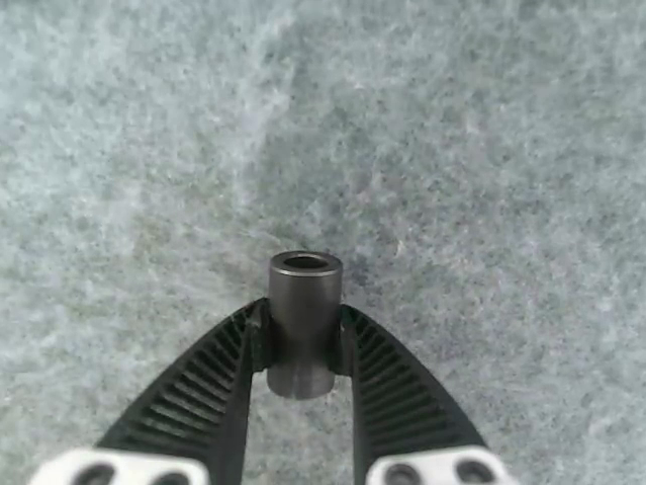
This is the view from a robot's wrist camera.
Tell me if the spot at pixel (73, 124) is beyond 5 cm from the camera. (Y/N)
Y.
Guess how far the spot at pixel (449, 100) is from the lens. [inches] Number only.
4.8
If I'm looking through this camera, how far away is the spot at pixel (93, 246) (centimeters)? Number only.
13.1
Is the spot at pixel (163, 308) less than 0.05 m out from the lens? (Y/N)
N.
